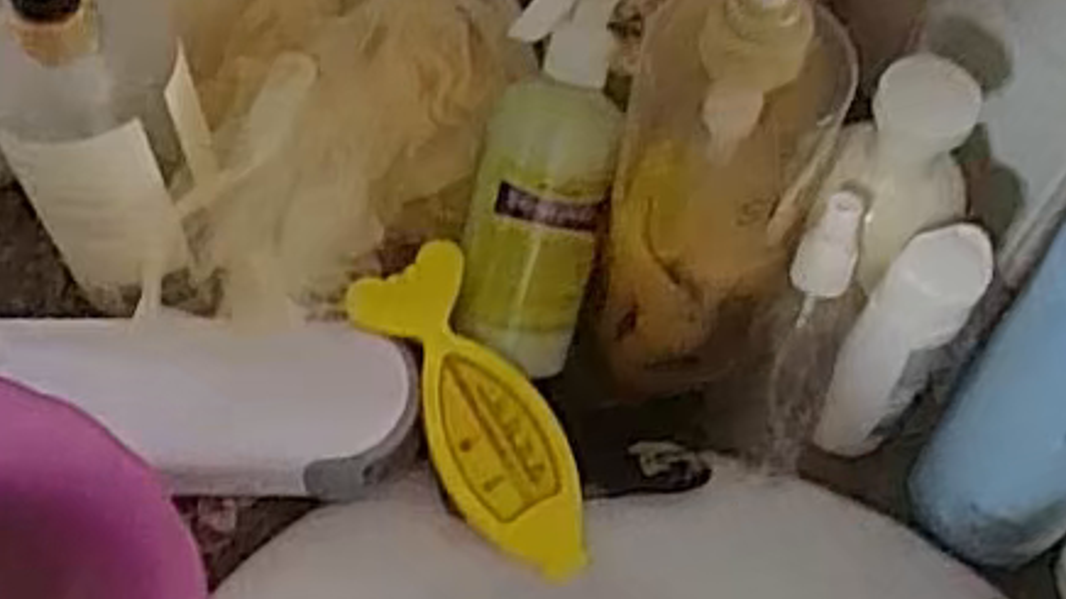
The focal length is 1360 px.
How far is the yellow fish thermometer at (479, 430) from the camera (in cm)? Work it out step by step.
Edges: (396, 272), (567, 577)
True span ≈ 14.4 cm
Span in the image = √((567 − 396)² + (577 − 272)²) = 350 px
Distance from the camera = focal length × true span ÷ span in the image = 1360 × 14.4 ÷ 350 = 56.0 cm
